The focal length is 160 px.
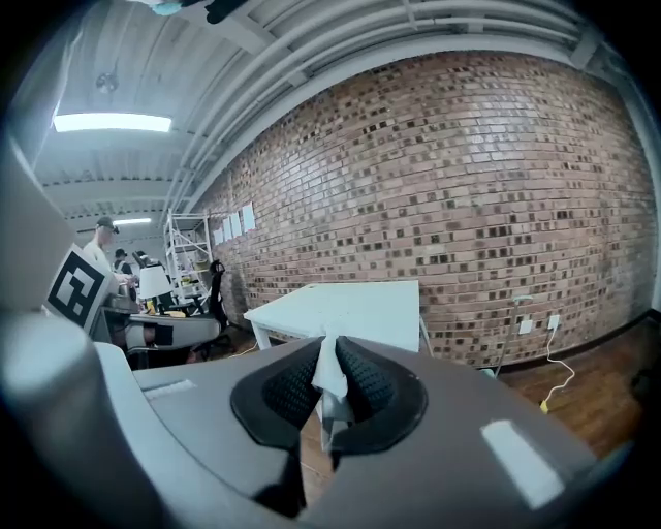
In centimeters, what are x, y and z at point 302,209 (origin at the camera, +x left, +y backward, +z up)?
(24.6, -118.5, 41.1)

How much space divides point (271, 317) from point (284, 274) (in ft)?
2.500

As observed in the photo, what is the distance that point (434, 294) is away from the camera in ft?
2.682

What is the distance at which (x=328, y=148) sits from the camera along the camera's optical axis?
0.997 metres

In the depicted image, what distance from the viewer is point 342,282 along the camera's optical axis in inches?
43.59

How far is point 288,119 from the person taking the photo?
3.693 ft

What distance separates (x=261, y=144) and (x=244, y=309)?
6.609ft

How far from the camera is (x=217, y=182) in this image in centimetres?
189.5

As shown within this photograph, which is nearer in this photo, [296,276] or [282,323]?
[282,323]

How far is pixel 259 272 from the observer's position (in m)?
1.572

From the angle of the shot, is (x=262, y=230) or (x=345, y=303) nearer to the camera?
(x=345, y=303)

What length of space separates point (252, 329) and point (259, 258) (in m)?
1.039

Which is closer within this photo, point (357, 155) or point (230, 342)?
point (357, 155)

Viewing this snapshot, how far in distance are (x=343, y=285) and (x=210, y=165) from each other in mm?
2815

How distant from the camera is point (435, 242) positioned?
0.781 meters

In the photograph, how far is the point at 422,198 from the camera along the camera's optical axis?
0.777 meters

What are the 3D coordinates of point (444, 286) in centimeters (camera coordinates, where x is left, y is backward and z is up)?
(-64.5, -78.3, -14.9)

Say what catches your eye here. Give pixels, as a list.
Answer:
- tissue [331, 377]
